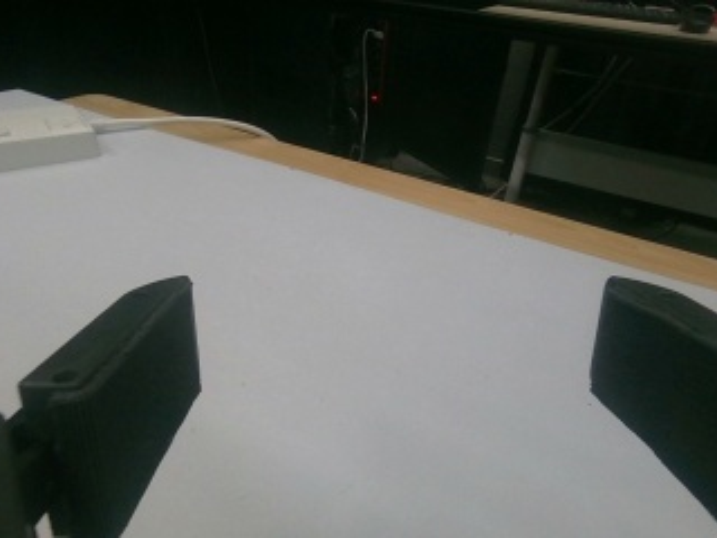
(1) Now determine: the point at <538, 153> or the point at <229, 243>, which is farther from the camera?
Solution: The point at <538, 153> is farther.
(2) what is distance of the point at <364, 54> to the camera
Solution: Approximately 191 cm.
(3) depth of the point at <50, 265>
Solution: 28 cm from the camera.
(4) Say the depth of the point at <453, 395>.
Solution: Depth: 23 cm.
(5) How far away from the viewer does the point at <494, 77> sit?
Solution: 180 cm, roughly.
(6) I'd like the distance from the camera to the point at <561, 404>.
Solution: Roughly 23 cm from the viewpoint.
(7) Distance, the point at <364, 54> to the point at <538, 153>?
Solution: 78 cm or so.
